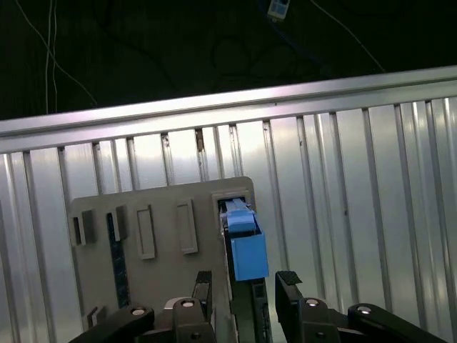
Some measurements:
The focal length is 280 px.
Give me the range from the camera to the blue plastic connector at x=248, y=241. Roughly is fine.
In camera coordinates, the blue plastic connector at x=248, y=241 has a depth of 17 cm.
